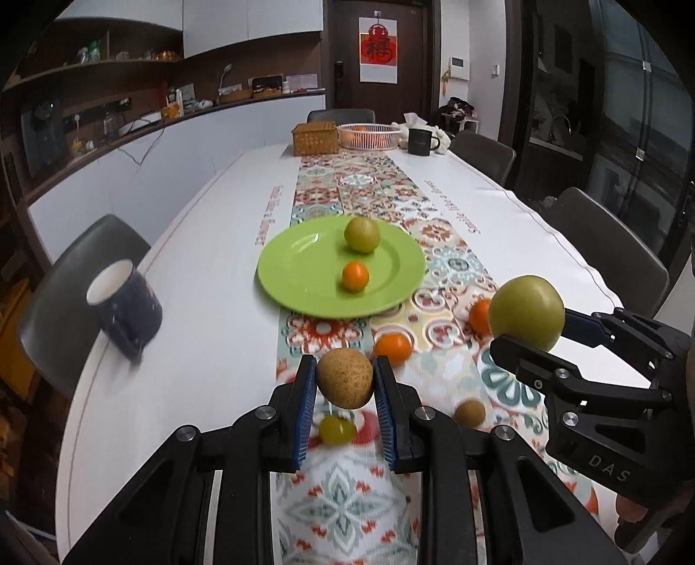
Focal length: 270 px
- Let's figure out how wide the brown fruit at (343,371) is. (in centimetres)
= 2
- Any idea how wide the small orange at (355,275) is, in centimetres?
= 3
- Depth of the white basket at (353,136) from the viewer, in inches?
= 33
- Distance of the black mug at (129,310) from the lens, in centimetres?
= 23
